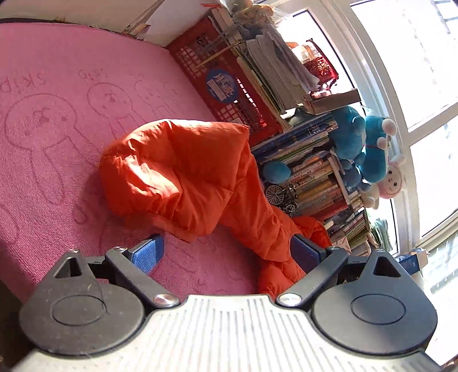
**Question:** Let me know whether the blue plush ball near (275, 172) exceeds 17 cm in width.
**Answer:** no

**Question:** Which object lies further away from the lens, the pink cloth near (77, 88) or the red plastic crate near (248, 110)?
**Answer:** the red plastic crate

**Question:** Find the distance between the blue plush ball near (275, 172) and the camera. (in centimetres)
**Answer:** approximately 59.0 cm

